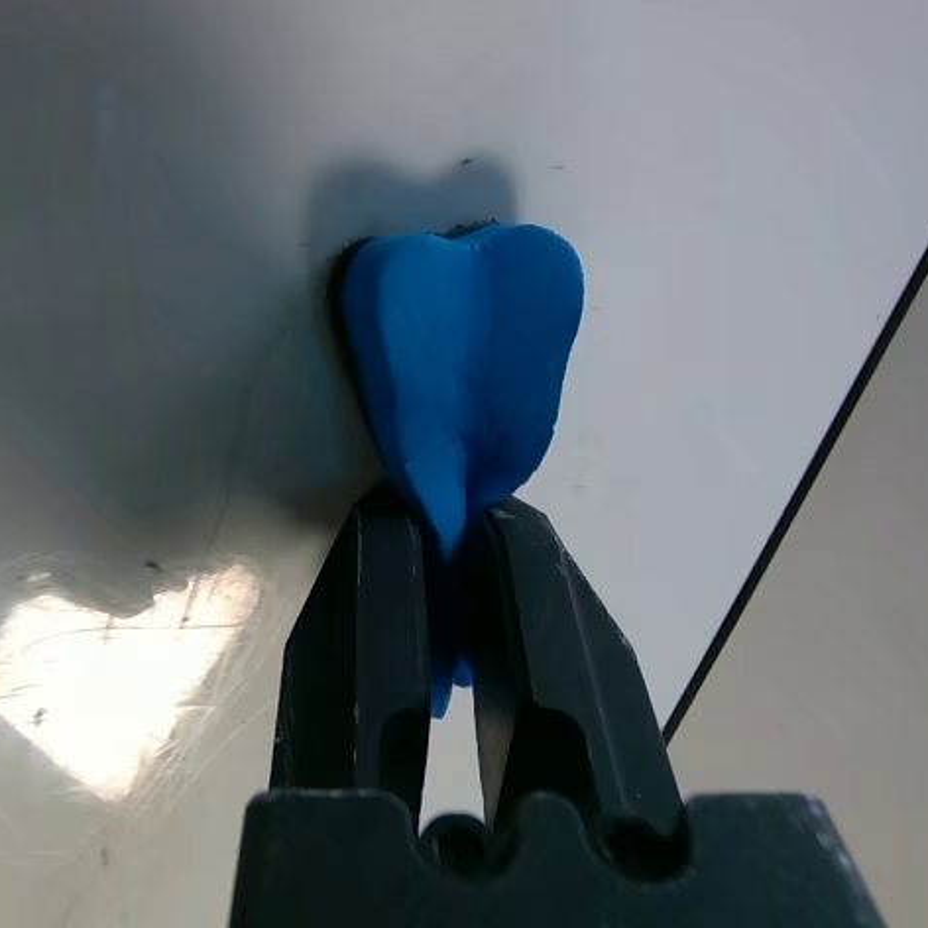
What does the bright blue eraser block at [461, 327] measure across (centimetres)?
Around 2.9 centimetres across.
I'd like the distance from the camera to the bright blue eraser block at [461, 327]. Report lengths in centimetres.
Roughly 10.8 centimetres from the viewpoint.
